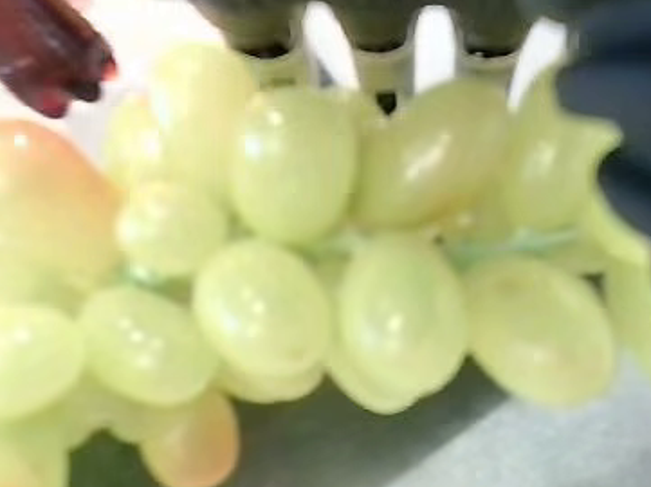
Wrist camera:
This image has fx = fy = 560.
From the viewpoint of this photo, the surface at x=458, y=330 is 9 centimeters away.
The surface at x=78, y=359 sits 12 centimeters from the camera.
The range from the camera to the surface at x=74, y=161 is 14 centimeters.
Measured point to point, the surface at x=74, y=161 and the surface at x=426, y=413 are 10 centimeters apart.
